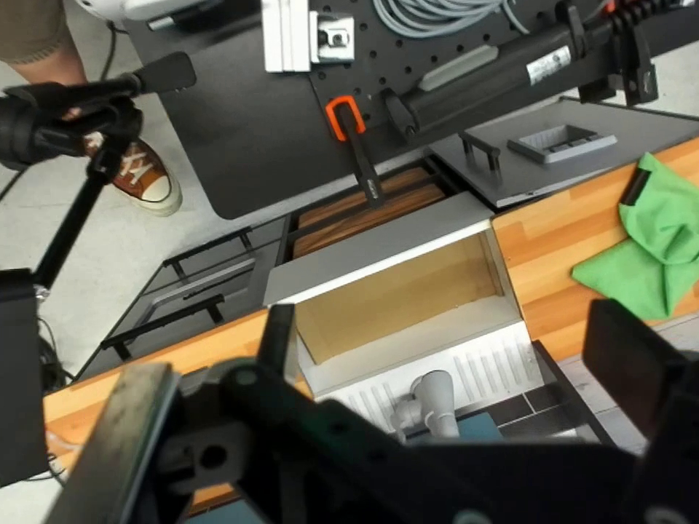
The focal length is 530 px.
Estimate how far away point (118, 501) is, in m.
0.080
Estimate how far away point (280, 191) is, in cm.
56.2
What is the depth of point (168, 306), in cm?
102.1
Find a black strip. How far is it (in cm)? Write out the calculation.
Location: (642, 175)
Endpoints: (625, 204), (645, 170)
Size in pixels = √((645 - 625)² + (204 - 170)²) = 39 px
Real size ≈ 5.1 cm
Distance = focal length × real size / size in pixels = 530 × 5.1 / 39 = 69.3 cm
